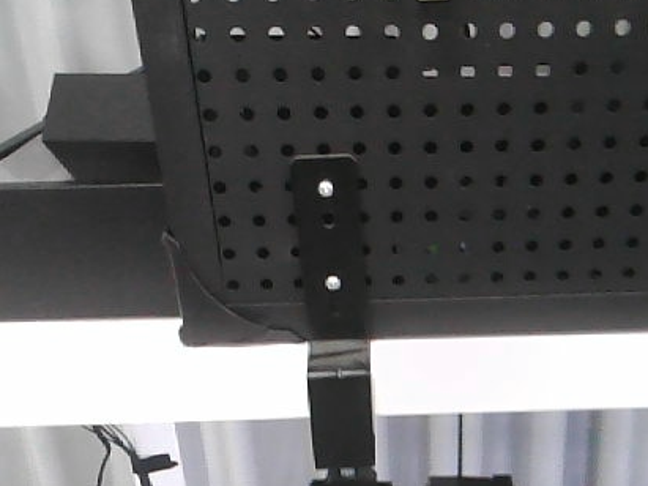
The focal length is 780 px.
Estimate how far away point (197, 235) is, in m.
0.366
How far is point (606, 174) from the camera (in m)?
0.360
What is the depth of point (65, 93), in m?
0.398
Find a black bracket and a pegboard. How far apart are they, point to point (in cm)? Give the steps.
Black bracket: pixel (324, 182), depth ≈ 35.2 cm
Pegboard: pixel (582, 147), depth ≈ 34.9 cm
Offset across the image ≈ 11.7 cm
Depth offset = 35.2 − 34.9 = 0.3 cm
Straight-line distance = √(offset across the image² + depth offset²) = √(11.7² + 0.3²) = 11.7 cm
